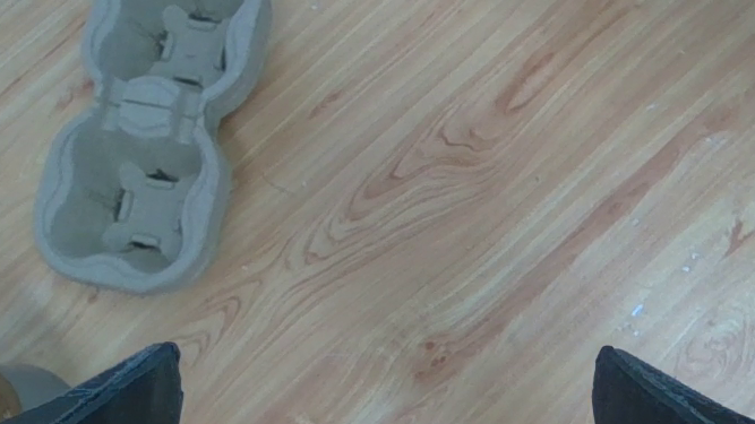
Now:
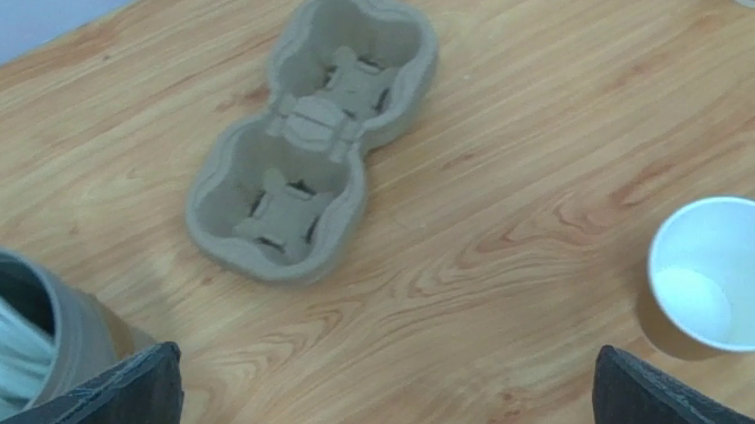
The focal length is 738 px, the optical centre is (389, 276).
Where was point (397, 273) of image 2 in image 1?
[288, 241]
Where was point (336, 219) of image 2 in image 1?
[198, 208]
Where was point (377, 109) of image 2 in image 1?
[221, 69]
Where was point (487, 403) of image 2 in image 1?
[410, 356]
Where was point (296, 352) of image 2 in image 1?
[202, 351]
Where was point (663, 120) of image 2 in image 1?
[535, 4]
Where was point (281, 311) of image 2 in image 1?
[177, 312]
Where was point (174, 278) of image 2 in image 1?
[59, 303]
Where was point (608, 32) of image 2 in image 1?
out of view
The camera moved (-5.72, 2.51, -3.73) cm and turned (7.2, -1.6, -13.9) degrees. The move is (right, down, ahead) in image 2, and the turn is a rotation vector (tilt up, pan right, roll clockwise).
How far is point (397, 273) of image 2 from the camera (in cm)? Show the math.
Match in image 1: (288, 241)
Lens distortion: small
Without the rotation = (288, 241) rotated by (-7.2, 1.6, 13.9) degrees = (309, 312)
Shift in x = 309 − 397 = -88 px
Pixels from centre = 309 − 389 = -80 px
Depth = (focal length × move right − pixels from centre × move ahead) ÷ shift = (738 × (-5.72) − (-80) × (-3.73)) ÷ (-88) = (-4221.36 − 298.4) ÷ (-88) = -4519.76 ÷ (-88) = 51.4 cm
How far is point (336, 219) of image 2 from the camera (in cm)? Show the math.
Match in image 1: (198, 208)
Lens distortion: small
Without the rotation = (198, 208) rotated by (-7.2, 1.6, 13.9) degrees = (231, 259)
Shift in x = 231 − 336 = -105 px
Pixels from centre = 231 − 389 = -158 px
Depth = (focal length × move right − pixels from centre × move ahead) ÷ shift = (738 × (-5.72) − (-158) × (-3.73)) ÷ (-105) = (-4221.36 − 589.34) ÷ (-105) = -4810.7 ÷ (-105) = 45.8 cm
